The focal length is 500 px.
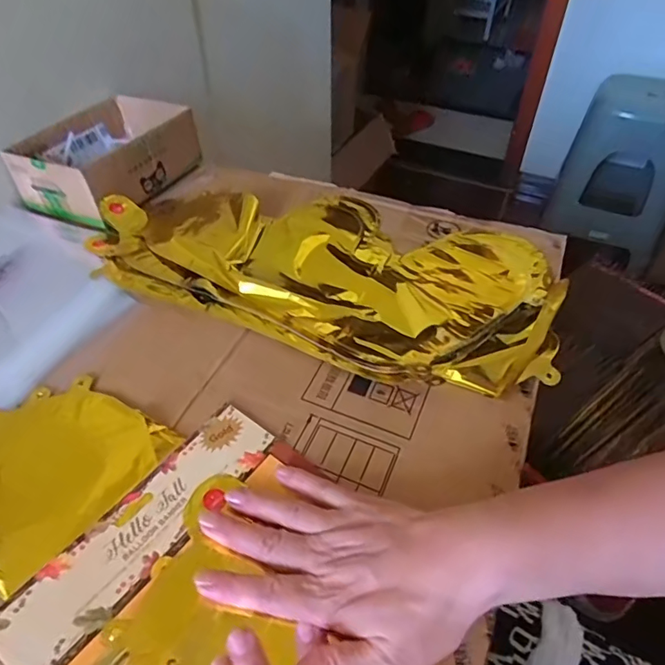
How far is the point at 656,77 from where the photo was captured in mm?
1901

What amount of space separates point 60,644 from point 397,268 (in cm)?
38.4

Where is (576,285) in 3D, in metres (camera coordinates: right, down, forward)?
(0.446, -0.087, 0.915)

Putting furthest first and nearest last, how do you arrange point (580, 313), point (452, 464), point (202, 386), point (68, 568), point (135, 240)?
1. point (580, 313)
2. point (135, 240)
3. point (202, 386)
4. point (452, 464)
5. point (68, 568)

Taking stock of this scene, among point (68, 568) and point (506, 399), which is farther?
point (506, 399)

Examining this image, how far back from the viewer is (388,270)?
1.601 feet

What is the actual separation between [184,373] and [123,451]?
0.081m

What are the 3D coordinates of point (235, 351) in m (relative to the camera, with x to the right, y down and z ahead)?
(-0.083, 0.016, 0.426)

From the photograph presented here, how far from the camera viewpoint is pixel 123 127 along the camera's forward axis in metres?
0.686

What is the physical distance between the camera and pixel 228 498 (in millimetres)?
325

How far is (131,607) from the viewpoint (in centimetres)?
28.3

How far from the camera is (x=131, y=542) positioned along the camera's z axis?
1.029 ft

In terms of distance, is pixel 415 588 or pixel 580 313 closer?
pixel 415 588

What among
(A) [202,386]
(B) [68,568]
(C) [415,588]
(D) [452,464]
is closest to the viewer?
(C) [415,588]

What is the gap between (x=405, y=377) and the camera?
1.296ft

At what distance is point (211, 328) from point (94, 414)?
0.391 feet

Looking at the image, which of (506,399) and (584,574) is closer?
(584,574)

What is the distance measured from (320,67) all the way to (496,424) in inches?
45.65

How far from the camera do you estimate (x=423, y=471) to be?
35.6 cm

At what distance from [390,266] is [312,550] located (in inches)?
11.26

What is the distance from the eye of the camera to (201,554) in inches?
12.18

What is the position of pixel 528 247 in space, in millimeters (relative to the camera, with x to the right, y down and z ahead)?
(210, -91, 536)

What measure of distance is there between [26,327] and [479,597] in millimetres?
590
